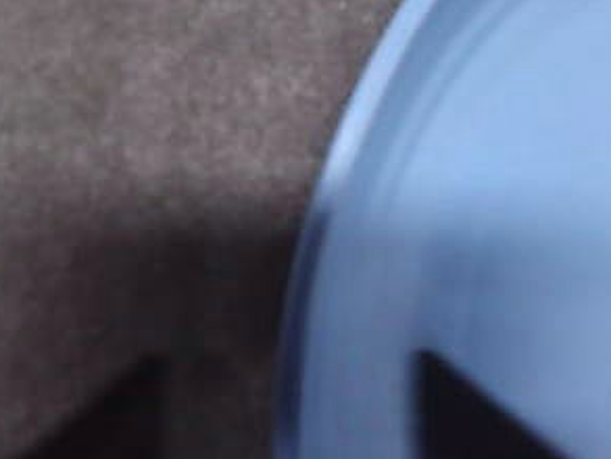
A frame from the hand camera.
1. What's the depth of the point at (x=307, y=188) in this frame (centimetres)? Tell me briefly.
Roughly 14.1 cm.
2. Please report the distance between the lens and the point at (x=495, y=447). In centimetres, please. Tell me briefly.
9.6 cm.
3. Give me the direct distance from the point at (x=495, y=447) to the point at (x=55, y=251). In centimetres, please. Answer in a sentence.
It's about 6.5 cm.
